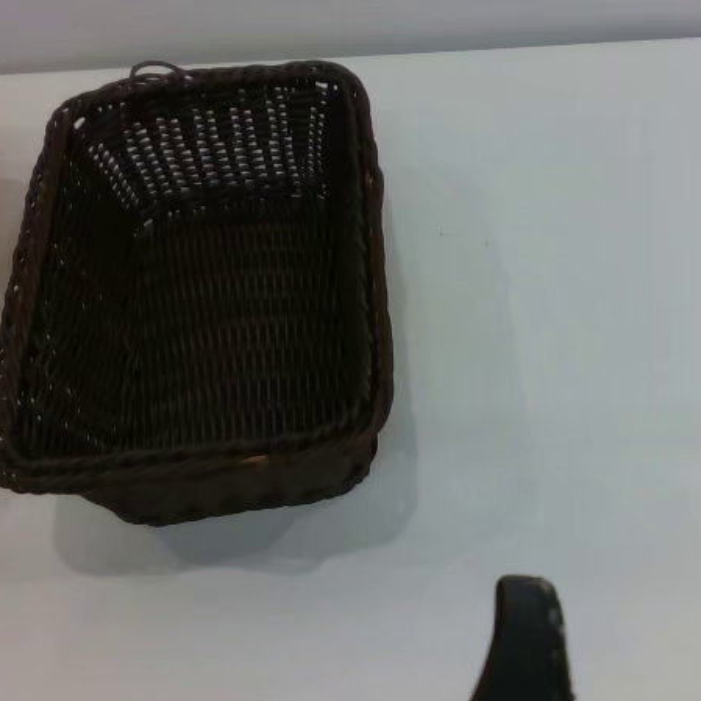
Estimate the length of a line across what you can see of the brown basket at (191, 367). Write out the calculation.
True size: about 19.8 cm
Edge pixels: (5, 302), (384, 287)
Size in the image = sqrt((384 - 5)^2 + (302 - 287)^2) = 379 px
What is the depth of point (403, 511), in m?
0.52
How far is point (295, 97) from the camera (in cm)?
61.0
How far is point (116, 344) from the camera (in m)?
0.58
